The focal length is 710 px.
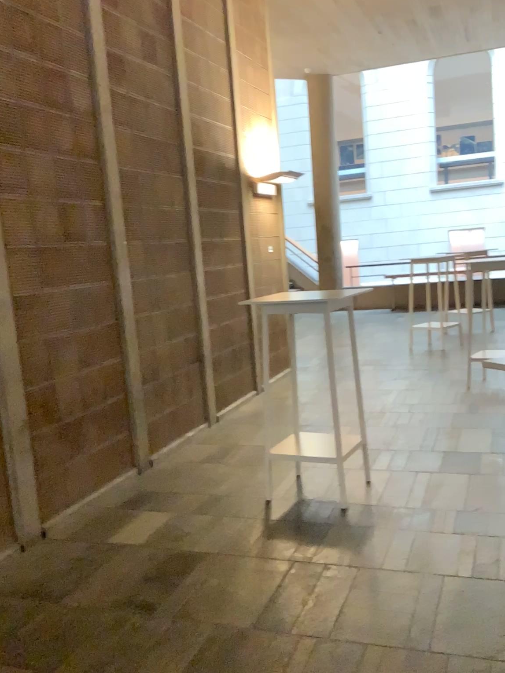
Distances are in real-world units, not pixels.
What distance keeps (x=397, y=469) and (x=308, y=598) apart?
166cm

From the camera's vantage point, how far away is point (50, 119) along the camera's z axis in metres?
4.05

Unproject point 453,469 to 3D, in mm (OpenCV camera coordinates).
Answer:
(1245, 823, 4370)

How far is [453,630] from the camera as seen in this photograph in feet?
8.54

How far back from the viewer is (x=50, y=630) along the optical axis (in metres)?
2.80

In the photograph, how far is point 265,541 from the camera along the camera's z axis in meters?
3.51

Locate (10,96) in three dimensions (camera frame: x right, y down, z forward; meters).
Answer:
(-1.26, -1.26, 3.70)

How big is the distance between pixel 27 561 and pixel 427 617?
76.0 inches

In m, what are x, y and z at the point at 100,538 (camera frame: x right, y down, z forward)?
(-0.81, 1.07, 3.70)

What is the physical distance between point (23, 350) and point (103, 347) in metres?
0.85

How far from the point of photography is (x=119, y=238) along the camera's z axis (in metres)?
4.71

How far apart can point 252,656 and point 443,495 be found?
1.81 metres

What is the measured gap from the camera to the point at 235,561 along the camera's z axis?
3307 mm

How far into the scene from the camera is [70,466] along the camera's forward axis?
13.5 ft

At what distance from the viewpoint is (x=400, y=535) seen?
3.48m

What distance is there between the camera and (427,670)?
2.38 meters

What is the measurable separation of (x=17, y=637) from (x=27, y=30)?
3074 millimetres

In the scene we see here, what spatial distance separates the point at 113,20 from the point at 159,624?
393 centimetres
